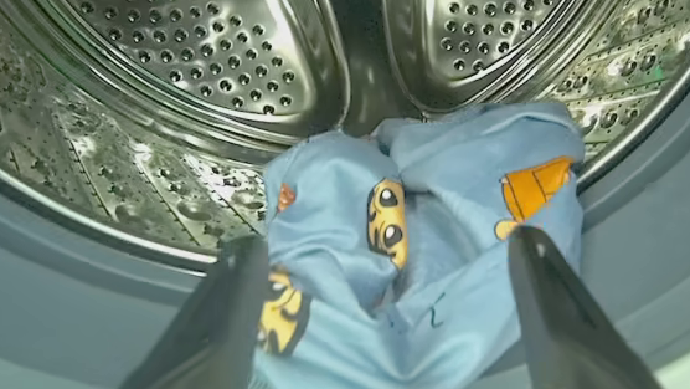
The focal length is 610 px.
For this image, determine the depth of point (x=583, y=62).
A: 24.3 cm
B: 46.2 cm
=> B: 46.2 cm
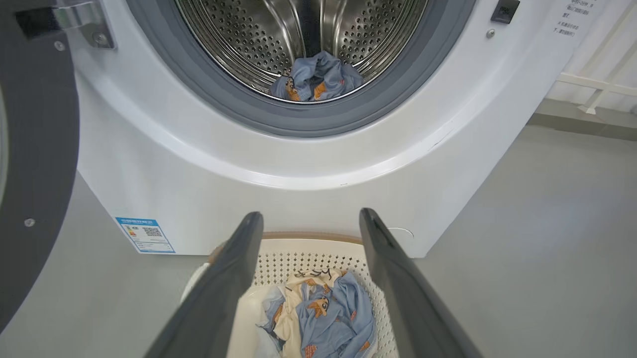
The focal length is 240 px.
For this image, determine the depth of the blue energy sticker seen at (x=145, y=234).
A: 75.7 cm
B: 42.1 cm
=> B: 42.1 cm
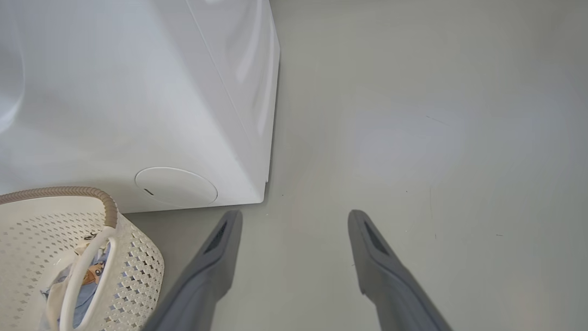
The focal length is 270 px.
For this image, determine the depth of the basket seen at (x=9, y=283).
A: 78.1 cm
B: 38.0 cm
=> B: 38.0 cm
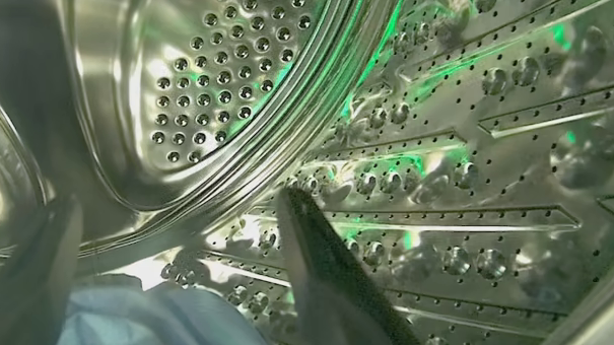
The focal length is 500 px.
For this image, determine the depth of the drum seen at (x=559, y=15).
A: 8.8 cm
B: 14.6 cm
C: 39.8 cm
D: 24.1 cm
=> D: 24.1 cm
